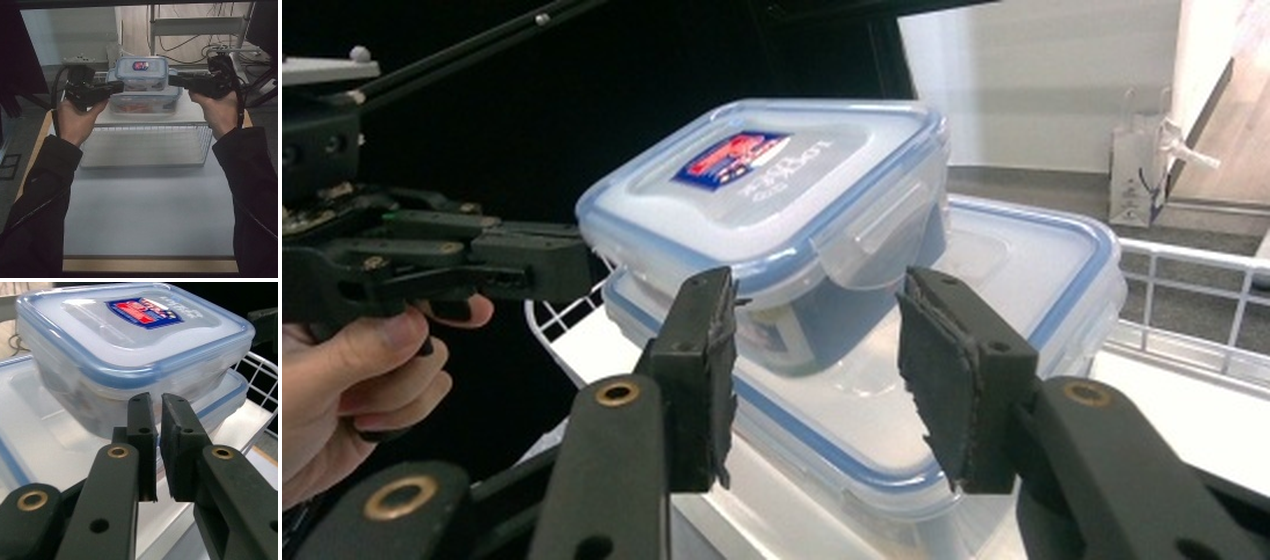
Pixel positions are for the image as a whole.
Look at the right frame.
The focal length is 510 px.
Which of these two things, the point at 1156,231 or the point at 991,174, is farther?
the point at 991,174

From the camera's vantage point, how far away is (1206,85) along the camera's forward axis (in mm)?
1434

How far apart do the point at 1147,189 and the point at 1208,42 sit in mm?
415

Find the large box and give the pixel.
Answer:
(1003, 304)

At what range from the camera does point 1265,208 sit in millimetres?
1272

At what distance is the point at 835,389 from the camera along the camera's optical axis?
0.500 feet

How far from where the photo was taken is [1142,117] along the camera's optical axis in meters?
1.32

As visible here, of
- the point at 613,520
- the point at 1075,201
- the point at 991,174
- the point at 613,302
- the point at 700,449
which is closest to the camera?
the point at 613,520

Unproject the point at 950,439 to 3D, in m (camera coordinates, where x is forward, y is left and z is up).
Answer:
(0.080, -0.028, -0.026)

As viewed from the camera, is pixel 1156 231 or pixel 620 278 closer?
pixel 620 278

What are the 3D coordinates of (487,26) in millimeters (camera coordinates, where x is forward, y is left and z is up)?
(970, 553, 487)

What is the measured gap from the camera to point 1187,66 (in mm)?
1290

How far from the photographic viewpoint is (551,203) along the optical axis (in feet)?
3.73

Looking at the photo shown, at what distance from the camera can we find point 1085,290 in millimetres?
156

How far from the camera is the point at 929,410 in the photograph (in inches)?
3.50

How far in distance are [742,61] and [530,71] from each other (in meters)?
0.53

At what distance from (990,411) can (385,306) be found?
18.7 centimetres

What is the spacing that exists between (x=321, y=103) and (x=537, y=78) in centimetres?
94.4
